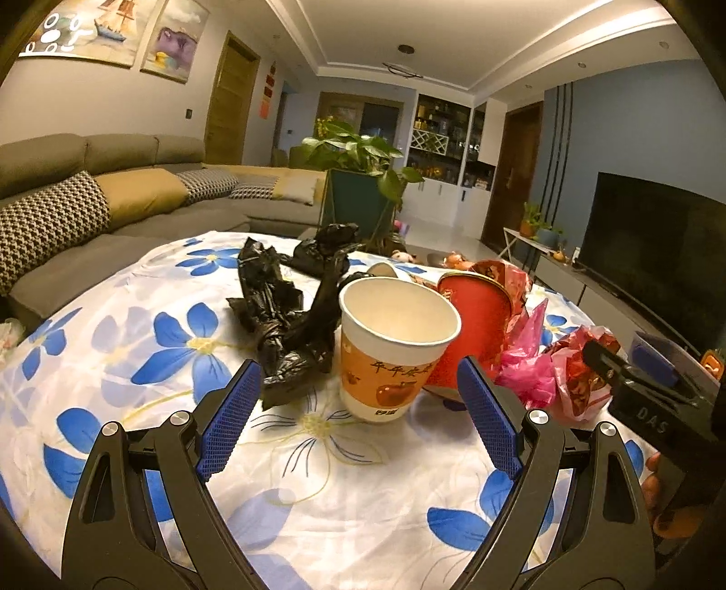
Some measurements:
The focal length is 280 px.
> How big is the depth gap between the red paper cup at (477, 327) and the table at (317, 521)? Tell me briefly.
8 centimetres, approximately.
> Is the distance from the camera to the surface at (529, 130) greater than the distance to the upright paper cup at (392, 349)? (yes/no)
yes
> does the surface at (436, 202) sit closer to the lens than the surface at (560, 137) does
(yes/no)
no
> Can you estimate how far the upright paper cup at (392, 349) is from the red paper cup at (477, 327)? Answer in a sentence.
That's roughly 8 centimetres.
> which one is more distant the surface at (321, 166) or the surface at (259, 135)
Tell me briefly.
Probably the surface at (259, 135).
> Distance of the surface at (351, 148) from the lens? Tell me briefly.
Maybe 51 centimetres.
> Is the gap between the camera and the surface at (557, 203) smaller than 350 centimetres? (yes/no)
yes
